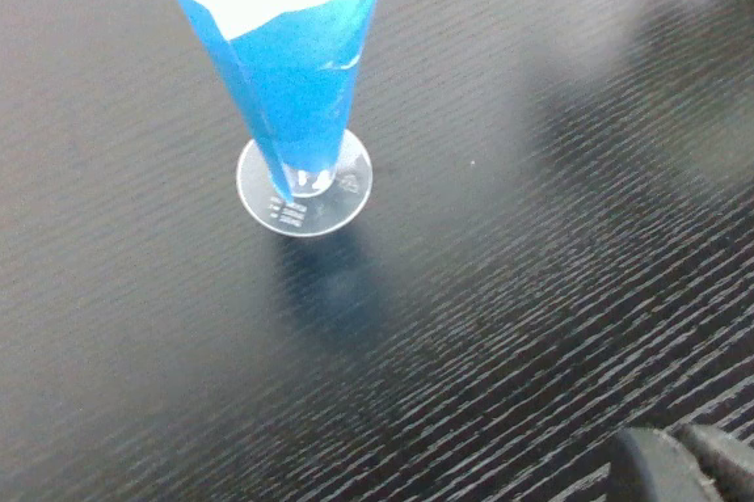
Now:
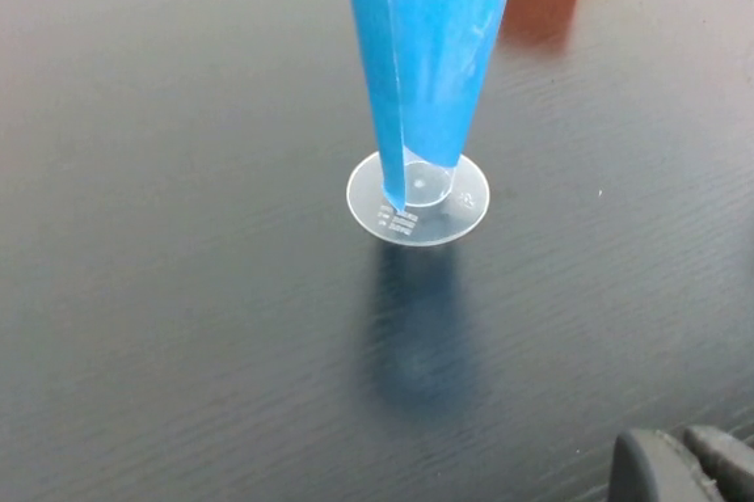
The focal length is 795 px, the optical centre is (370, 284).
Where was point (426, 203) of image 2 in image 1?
[312, 193]
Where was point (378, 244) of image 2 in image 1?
[271, 237]
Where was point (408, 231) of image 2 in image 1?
[298, 222]
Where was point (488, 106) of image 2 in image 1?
[367, 64]
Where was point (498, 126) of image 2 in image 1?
[378, 88]
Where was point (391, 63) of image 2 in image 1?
[259, 117]
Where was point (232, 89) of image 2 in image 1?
[112, 59]
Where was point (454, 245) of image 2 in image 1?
[340, 233]
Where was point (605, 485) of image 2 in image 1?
[466, 458]
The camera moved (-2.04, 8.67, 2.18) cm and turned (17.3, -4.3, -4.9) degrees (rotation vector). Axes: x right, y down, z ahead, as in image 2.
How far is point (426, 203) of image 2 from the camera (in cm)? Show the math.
Match in image 1: (312, 193)
Lens distortion: small
Without the rotation = (312, 193) rotated by (-17.3, 4.3, 4.9) degrees = (369, 433)
Shift in y = 433 - 203 = 230 px
Pixels from centre = 433 - 284 = 149 px
Depth = (focal length * move down - pixels from centre * move ahead) / shift = (795 * 8.67 - 149 * 2.18) / 230 = (6892.65 - 324.82) / 230 = 6567.83 / 230 = 28.6 cm
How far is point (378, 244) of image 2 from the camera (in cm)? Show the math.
Match in image 1: (271, 237)
Lens distortion: small
Without the rotation = (271, 237) rotated by (-17.3, 4.3, 4.9) degrees = (324, 474)
Shift in y = 474 - 244 = 230 px
Pixels from centre = 474 - 284 = 190 px
Depth = (focal length * move down - pixels from centre * move ahead) / shift = (795 * 8.67 - 190 * 2.18) / 230 = (6892.65 - 414.2) / 230 = 6478.45 / 230 = 28.2 cm
